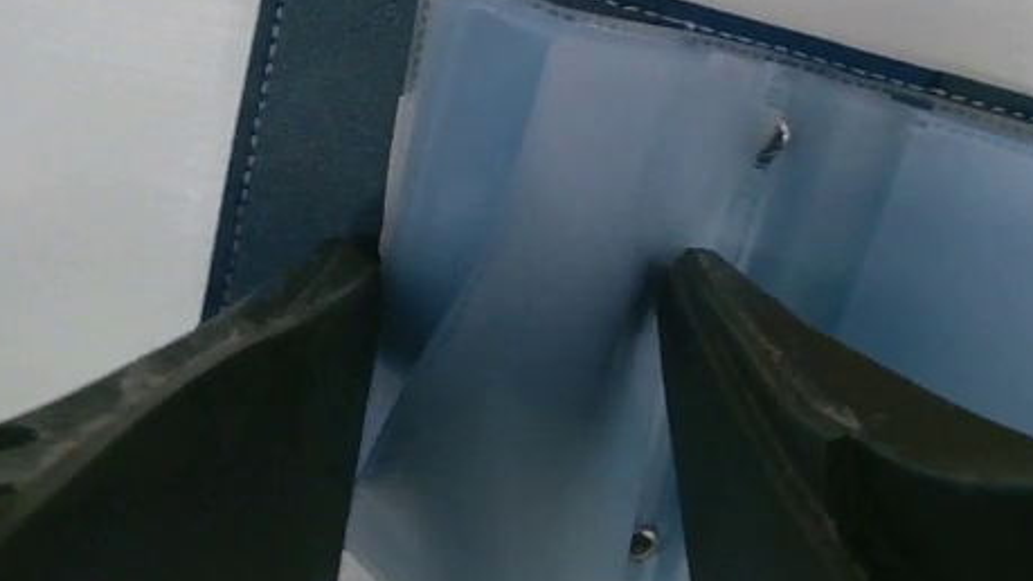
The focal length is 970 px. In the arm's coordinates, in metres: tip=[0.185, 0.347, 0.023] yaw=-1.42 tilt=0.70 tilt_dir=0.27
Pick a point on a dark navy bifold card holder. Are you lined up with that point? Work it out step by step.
Dark navy bifold card holder: pixel (550, 124)
Going straight down, the gripper lands at: (516, 268)
Gap right in the image ≈ 0.007 m
Gap up in the image ≈ 0.025 m
Image right, in the arm's axes = (cos(yaw), sin(yaw)) = (cos(-1.42), sin(-1.42)) = (0.150, -0.989)
Image up, in the arm's axes = (-sin(yaw), cos(yaw)) = (0.989, 0.150)
Move = gap right * image right + gap up * image up = 0.007 * (0.150, -0.989) + 0.025 * (0.989, 0.150) = (0.026, -0.003) m
Goal = tip + move = (0.185, 0.347) + (0.026, -0.003) = (0.211, 0.344) m
Distance to move = sqrt(0.026^2 + (-0.003)^2) = 0.026 m
Lined up (within 0.02 m)? 0.026 >= 0.02, so no
